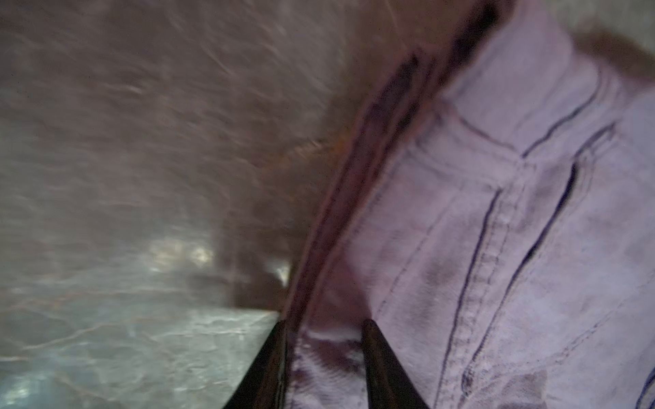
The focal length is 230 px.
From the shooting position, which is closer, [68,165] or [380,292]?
[68,165]

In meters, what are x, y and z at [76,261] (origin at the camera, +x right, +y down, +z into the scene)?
(-0.087, 0.019, 0.080)

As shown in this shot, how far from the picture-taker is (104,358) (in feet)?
0.305

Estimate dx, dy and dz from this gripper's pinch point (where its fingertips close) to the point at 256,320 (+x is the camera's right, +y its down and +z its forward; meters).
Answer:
(-0.031, -0.001, 0.010)

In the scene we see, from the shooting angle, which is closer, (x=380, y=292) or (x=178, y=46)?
(x=178, y=46)

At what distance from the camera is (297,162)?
0.087m

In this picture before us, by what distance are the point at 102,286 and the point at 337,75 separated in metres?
0.111

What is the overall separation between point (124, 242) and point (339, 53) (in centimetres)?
9.8

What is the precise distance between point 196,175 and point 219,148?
1.2cm

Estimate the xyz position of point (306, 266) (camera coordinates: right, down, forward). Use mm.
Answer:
(-8, 26, 100)

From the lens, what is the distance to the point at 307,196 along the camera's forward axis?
0.092 m

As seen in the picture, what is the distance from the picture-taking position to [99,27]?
63 millimetres

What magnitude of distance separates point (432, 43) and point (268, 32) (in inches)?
2.32

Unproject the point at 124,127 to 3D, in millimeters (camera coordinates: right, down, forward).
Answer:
(-63, -22, 71)

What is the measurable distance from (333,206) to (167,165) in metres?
0.061

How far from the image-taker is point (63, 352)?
0.088 meters

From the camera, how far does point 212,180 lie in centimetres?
8.2

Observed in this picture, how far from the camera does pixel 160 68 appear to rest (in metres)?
0.069

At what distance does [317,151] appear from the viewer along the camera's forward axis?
0.087 metres

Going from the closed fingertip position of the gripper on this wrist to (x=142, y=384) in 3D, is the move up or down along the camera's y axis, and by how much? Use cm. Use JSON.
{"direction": "down", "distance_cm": 2.4}

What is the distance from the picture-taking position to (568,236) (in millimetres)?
101

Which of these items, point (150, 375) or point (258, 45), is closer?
point (258, 45)

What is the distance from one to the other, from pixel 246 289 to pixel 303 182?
50mm

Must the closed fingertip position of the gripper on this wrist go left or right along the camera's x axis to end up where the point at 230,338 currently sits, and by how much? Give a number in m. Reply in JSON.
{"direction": "left", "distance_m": 0.042}

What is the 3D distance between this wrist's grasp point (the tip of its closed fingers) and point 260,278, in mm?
34
